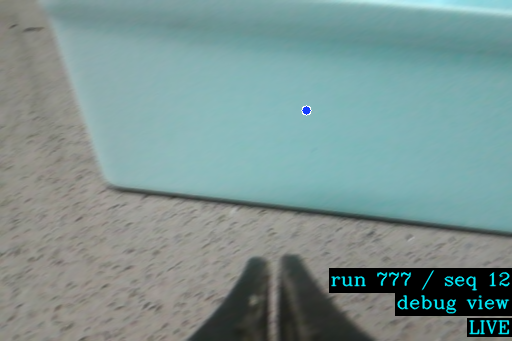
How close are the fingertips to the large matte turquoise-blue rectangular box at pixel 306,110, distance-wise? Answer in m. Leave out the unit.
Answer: 0.09
